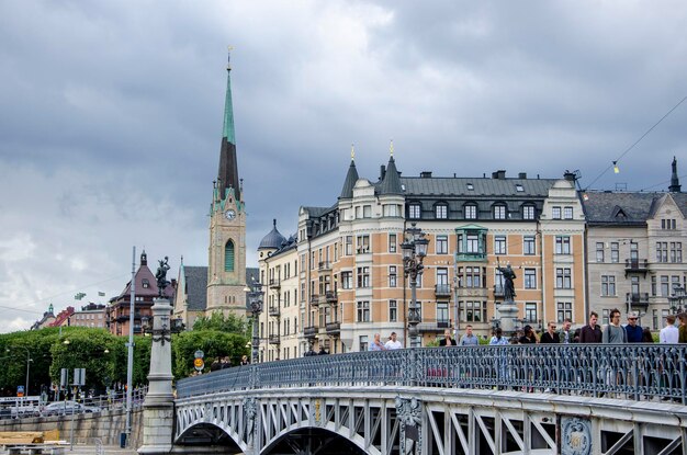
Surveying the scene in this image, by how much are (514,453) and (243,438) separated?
81.0 ft

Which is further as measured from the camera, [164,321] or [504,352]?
[164,321]

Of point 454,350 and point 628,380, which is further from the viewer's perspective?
point 454,350

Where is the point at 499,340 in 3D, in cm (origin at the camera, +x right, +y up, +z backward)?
(338, -244, -2570)

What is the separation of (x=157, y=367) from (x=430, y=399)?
33387 millimetres

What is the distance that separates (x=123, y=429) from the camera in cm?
6900

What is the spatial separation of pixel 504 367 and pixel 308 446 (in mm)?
20824

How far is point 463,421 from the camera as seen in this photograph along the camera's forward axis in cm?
2534

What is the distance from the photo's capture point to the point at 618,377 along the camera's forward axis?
1683cm

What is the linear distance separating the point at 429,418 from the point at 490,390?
12.4 ft

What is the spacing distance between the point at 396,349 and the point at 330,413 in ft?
15.4

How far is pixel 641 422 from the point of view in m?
15.7

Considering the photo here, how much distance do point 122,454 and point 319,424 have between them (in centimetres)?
3216

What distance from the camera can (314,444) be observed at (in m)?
43.4

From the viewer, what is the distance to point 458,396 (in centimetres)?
2256

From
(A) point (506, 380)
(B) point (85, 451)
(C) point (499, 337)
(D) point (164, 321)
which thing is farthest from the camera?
(B) point (85, 451)

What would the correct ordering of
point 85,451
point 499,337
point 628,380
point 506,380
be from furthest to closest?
point 85,451 → point 499,337 → point 506,380 → point 628,380

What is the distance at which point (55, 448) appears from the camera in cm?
6284

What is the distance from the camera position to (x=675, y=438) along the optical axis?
591 inches

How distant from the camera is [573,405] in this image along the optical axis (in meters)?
17.5

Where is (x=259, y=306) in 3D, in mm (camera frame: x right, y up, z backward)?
(-3296, -3102, -46719)

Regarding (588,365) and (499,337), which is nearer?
(588,365)

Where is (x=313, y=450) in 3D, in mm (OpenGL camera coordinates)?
(-1096, -8091, -43219)
